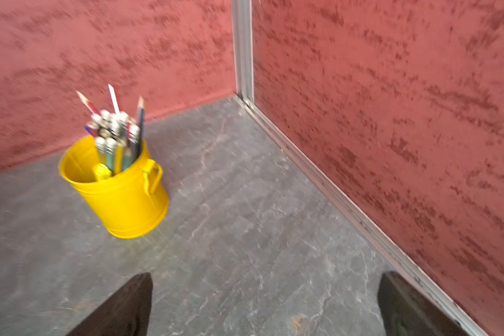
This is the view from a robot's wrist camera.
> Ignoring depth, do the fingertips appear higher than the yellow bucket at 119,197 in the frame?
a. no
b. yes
a
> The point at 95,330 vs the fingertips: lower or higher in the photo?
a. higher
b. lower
b
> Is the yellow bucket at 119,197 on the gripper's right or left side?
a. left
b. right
a
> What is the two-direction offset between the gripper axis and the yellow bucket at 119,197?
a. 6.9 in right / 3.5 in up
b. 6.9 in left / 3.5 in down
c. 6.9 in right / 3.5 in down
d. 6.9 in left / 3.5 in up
b
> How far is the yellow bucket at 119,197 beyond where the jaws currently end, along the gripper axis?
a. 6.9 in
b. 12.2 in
a
